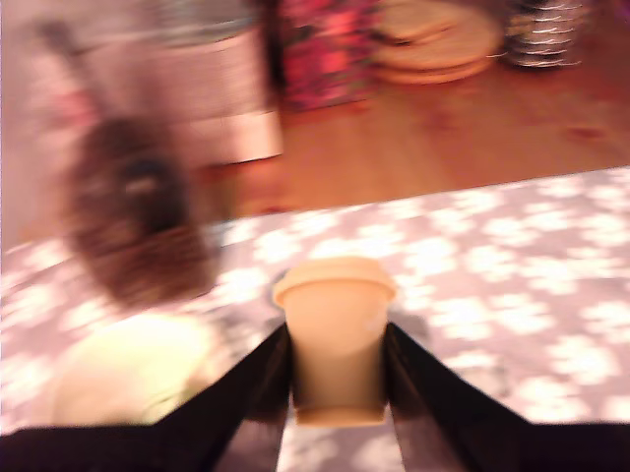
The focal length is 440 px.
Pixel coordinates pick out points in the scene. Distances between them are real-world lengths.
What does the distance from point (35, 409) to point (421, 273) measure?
267 millimetres

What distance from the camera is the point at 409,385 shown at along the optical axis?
9.4 cm

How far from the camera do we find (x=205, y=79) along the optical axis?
0.37m

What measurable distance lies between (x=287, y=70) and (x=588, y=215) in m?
0.31

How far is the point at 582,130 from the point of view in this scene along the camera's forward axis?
45.0 centimetres

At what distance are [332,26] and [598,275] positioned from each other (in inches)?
12.60

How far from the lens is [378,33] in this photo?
0.52 meters

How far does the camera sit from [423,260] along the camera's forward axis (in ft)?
1.11

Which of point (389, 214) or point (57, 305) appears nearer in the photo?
point (57, 305)

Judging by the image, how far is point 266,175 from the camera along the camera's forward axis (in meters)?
0.42

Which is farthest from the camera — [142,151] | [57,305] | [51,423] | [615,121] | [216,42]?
[615,121]

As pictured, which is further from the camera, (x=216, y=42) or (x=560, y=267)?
(x=216, y=42)

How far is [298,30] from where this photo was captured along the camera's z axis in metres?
0.43

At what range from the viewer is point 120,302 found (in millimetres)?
308

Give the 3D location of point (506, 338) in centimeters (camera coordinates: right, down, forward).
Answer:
(12.3, 6.4, 29.1)

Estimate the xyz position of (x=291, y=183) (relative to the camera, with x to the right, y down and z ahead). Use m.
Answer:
(-0.025, -0.053, 0.413)

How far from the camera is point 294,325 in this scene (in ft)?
0.40

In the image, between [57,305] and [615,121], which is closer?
[57,305]

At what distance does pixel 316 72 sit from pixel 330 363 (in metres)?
0.41

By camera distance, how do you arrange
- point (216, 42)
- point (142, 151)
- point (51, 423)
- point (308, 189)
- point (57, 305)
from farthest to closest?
point (308, 189) → point (216, 42) → point (57, 305) → point (142, 151) → point (51, 423)

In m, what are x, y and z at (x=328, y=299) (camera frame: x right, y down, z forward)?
(0.003, 0.016, 0.117)

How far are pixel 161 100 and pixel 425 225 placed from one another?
243mm

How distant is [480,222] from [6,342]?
359 mm
